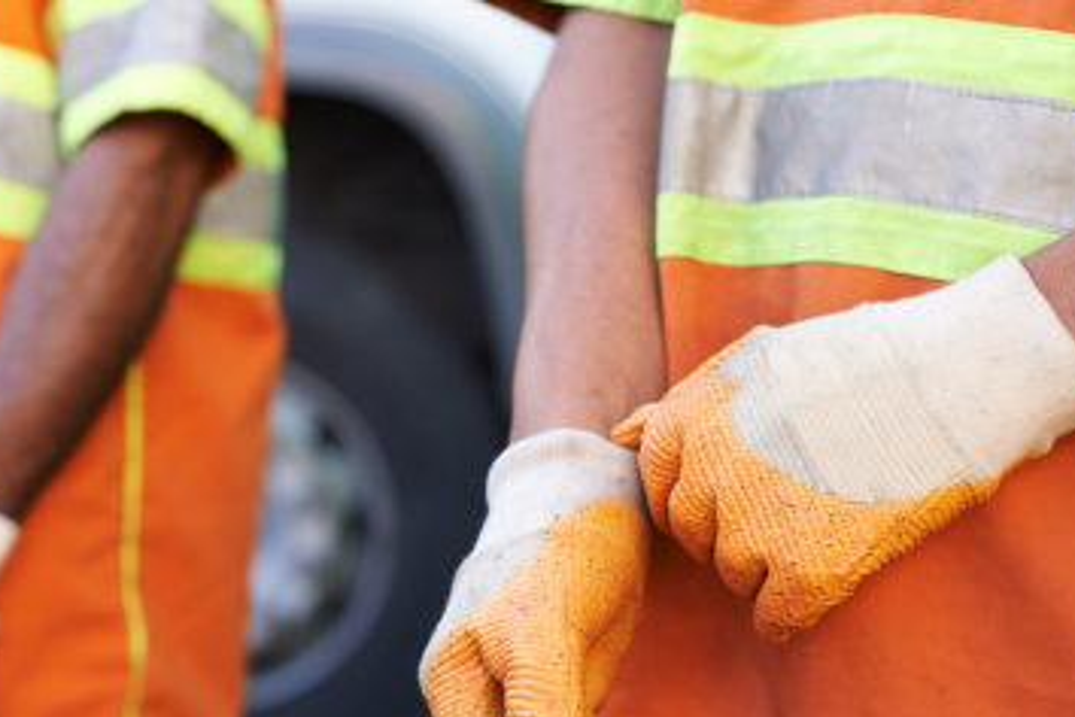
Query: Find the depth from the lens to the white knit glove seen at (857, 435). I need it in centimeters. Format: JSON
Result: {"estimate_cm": 77}
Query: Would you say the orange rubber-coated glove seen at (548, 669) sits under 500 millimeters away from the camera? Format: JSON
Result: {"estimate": false}
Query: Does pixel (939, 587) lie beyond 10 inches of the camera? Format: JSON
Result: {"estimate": true}
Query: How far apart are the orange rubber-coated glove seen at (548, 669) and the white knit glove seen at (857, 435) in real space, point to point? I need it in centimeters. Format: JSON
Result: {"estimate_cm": 17}
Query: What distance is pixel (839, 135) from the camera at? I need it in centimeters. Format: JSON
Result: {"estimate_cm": 84}
